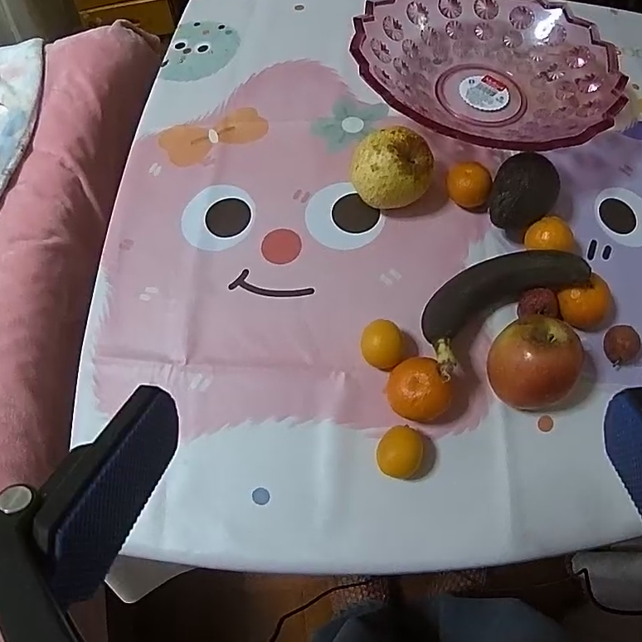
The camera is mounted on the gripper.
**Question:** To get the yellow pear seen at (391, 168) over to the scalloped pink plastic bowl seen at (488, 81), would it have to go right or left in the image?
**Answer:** Right

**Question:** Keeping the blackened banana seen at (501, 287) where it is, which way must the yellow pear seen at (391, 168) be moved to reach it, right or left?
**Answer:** Right

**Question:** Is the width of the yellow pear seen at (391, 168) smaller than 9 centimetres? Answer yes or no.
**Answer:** Yes

